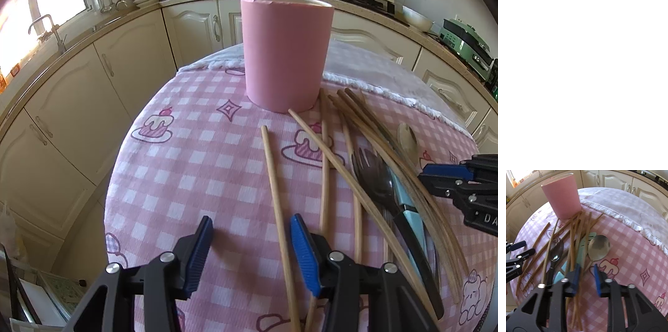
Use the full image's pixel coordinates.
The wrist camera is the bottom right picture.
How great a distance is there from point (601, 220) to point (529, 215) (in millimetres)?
1146

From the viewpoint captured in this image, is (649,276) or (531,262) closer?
(649,276)

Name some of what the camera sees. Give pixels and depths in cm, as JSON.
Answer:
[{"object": "silver spoon", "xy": [598, 247], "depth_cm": 13.6}, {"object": "light blue utensil", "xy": [580, 252], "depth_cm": 14.1}, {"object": "white fringed cloth", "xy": [623, 211], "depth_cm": 17.3}, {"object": "dark spoon", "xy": [555, 251], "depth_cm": 14.5}]

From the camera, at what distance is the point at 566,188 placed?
4.49 inches

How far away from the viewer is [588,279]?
125mm

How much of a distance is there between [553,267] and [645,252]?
0.605 feet

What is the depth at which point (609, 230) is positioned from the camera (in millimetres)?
157

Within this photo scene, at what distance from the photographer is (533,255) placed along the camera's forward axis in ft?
0.514

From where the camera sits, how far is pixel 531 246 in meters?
0.168

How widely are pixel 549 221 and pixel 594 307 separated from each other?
0.238 m

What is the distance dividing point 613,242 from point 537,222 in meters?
0.234

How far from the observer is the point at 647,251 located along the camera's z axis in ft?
0.419

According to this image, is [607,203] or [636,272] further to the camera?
[607,203]

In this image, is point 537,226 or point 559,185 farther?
point 537,226

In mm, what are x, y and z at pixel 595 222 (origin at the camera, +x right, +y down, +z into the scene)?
(19, -65, 169)

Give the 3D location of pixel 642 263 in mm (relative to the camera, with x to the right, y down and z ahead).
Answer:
(108, 26, 121)

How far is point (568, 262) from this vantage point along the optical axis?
0.129 m

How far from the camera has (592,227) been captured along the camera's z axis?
0.165 metres
